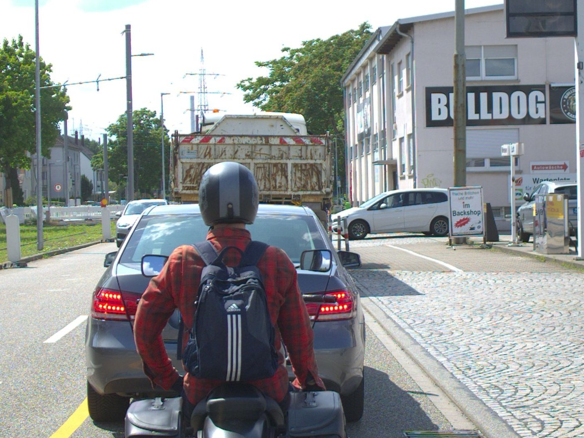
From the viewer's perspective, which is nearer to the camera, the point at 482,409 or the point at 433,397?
the point at 482,409

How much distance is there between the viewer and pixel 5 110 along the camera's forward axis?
7452 centimetres

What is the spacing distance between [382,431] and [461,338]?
18.1ft

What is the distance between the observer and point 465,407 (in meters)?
10.4

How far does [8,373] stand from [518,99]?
39707mm

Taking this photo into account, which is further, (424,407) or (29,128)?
(29,128)

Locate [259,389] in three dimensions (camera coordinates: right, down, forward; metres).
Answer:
(-0.12, 0.62, 5.20)

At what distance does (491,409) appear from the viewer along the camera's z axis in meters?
10.1

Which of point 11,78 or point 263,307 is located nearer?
point 263,307

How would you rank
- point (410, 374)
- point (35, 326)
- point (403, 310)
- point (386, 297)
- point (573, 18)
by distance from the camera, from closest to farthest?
1. point (410, 374)
2. point (35, 326)
3. point (403, 310)
4. point (386, 297)
5. point (573, 18)

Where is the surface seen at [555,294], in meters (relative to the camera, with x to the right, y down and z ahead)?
(3.67, 1.05, 19.79)

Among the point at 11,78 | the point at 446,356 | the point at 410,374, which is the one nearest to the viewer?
the point at 410,374

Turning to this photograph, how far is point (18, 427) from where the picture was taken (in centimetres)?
946

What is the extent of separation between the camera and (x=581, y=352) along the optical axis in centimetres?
1297

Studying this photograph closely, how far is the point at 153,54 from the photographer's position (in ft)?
232

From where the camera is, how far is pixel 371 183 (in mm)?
77207

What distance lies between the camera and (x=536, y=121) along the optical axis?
5025cm

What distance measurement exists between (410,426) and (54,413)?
2533 mm

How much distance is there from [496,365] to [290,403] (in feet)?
23.5

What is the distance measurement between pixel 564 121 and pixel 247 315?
46254 mm

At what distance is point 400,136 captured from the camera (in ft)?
197

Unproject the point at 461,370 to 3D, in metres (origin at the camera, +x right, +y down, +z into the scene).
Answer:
(1.45, 1.29, 12.17)

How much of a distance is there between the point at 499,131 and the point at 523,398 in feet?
133
